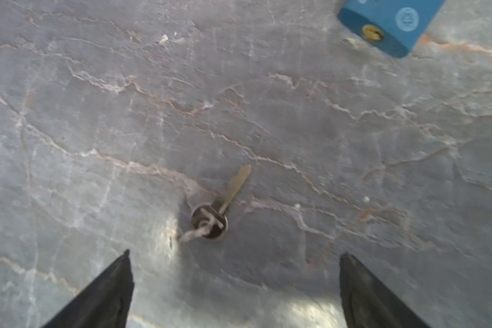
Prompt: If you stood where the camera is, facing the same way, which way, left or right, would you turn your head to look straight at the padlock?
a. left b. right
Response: b

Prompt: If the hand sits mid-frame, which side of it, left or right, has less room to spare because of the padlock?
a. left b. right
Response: b

